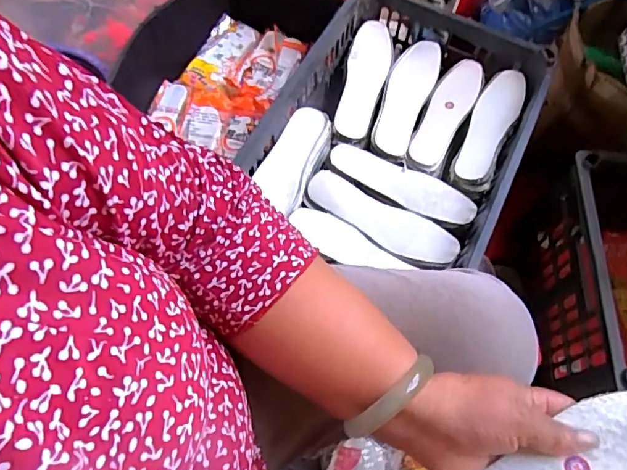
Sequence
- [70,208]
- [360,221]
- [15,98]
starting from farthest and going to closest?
1. [360,221]
2. [70,208]
3. [15,98]

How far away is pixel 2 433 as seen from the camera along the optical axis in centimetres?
15.2

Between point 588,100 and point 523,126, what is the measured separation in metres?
0.133

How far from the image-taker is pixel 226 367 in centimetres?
32.4

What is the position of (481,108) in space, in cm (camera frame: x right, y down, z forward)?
(27.1, -20.4, 77.3)

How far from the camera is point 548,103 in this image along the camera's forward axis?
32.87 inches

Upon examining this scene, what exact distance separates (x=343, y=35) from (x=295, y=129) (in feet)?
0.658

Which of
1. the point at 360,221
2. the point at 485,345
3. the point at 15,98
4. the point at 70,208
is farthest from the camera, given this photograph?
the point at 360,221

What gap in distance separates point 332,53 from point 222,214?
55.5cm

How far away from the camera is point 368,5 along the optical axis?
2.674ft

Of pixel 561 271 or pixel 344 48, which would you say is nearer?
pixel 561 271

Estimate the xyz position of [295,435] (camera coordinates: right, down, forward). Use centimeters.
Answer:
(-1.5, 16.9, 40.0)

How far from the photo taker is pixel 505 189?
26.11 inches

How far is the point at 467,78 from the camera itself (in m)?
0.797

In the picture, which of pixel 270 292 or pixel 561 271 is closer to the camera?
pixel 270 292

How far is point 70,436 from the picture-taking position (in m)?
0.177

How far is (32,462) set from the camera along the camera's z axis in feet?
0.516

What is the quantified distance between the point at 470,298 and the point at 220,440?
20.3cm

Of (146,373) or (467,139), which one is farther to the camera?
(467,139)

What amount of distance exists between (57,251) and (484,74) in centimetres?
78.0

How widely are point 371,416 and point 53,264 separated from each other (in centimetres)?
21.0

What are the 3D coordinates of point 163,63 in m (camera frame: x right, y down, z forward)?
(-0.315, -0.360, 1.033)

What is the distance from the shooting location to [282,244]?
330 mm
